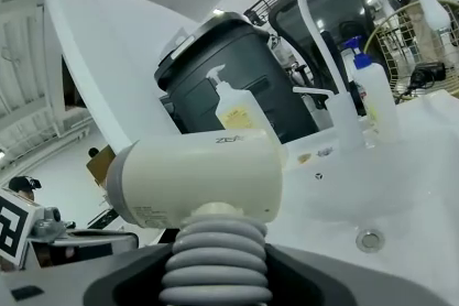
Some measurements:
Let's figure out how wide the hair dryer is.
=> 2.0 inches
